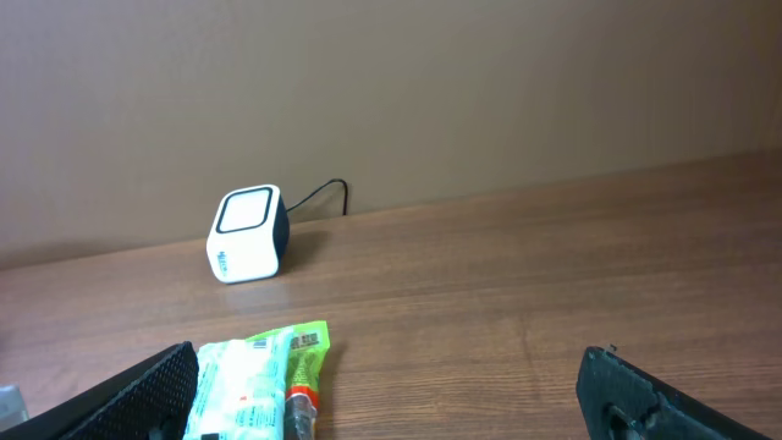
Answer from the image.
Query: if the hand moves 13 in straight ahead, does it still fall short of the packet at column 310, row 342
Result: no
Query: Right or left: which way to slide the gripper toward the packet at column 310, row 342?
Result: left
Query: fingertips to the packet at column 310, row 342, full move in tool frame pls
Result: left: 2.7 in; down: 6.8 in; forward: 7.8 in
